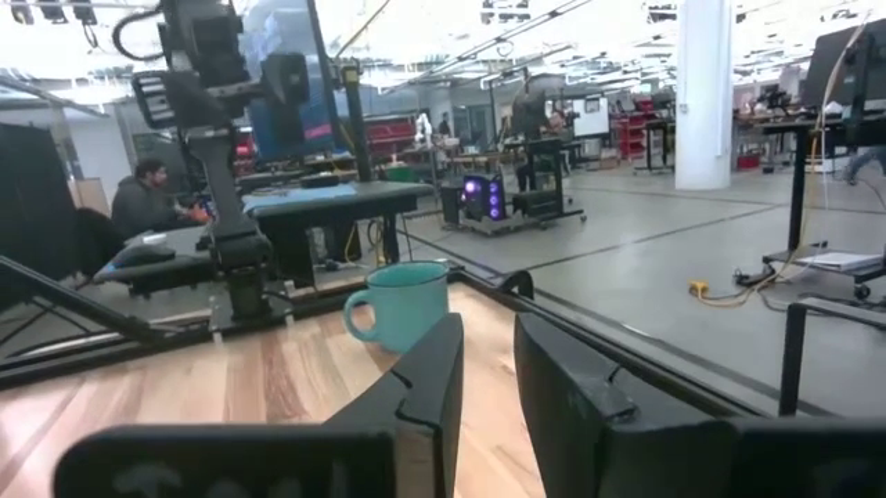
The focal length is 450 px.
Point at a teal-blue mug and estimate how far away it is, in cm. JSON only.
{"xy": [407, 298], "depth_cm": 55.4}
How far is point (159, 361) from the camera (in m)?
0.634
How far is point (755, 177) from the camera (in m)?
5.881
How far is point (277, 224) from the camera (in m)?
1.044
